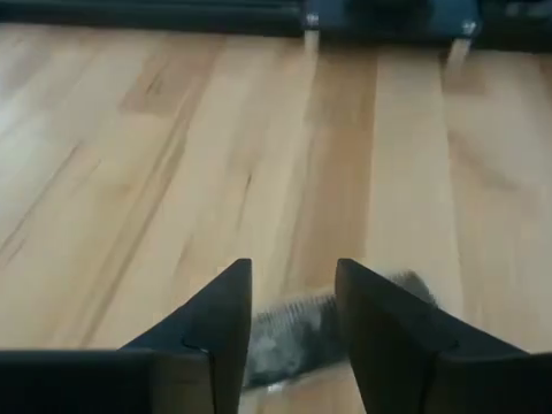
Operator: As seen in the photo, which lies farther from the camera: the spot at column 282, row 362 or the spot at column 422, row 155? Tell me briefly.
Robot: the spot at column 422, row 155
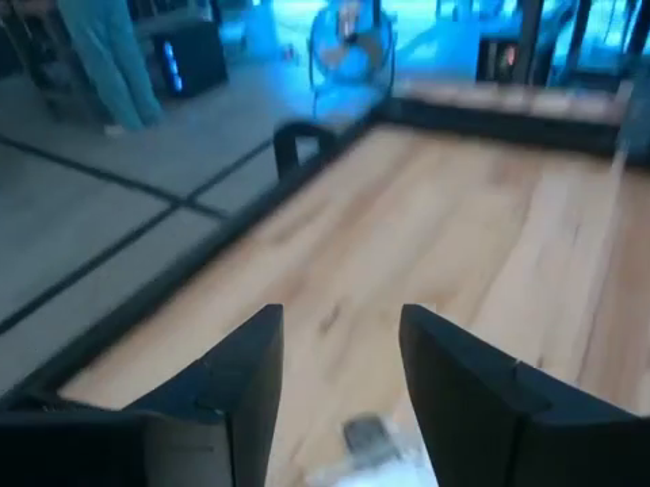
Operator: As seen in the photo, which lies farther from the camera: the spot at column 432, row 254 or the spot at column 408, row 148? Tell me briefly.
Robot: the spot at column 408, row 148
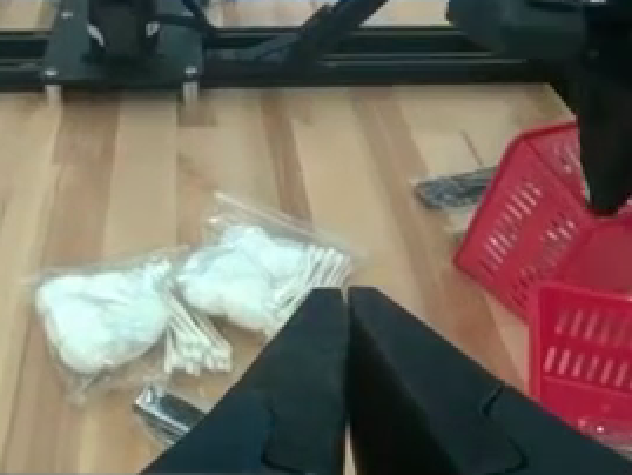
Operator: As seen in the photo, which lies farther from the camera: the spot at column 81, row 436 or the spot at column 402, row 351? Tell me briefly.
Robot: the spot at column 81, row 436
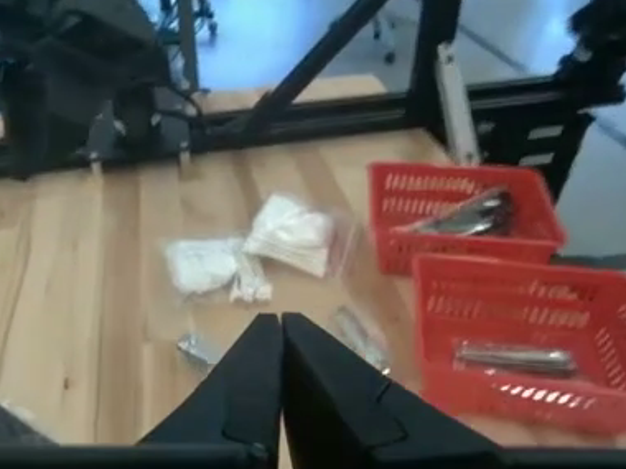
Operator: As seen in the photo, which lies farther from the camera: the spot at column 562, row 43 or the spot at column 526, row 417? Tell me briefly.
Robot: the spot at column 562, row 43
